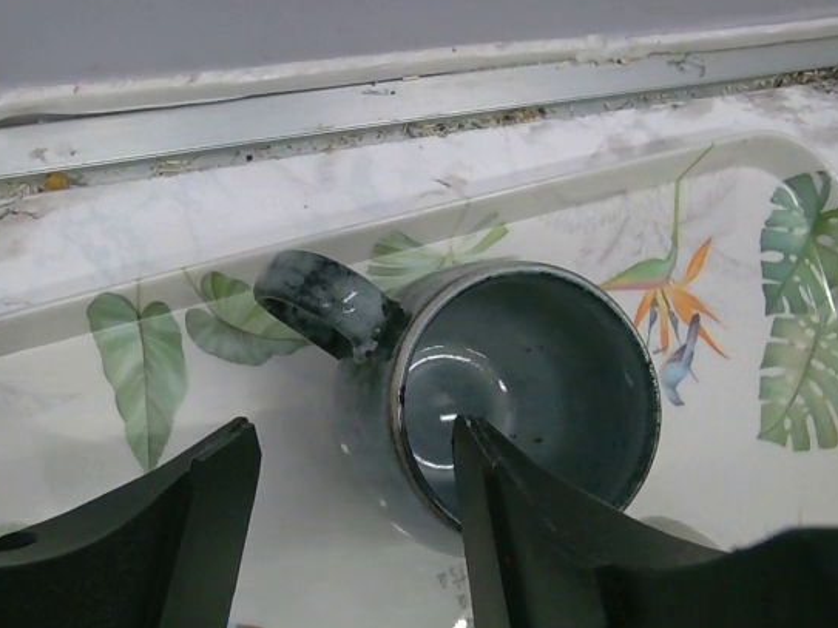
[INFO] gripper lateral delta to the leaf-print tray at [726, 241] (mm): right 175
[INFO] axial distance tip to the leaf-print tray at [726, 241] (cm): 14.6
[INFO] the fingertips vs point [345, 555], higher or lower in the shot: higher
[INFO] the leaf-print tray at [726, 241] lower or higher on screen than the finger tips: higher
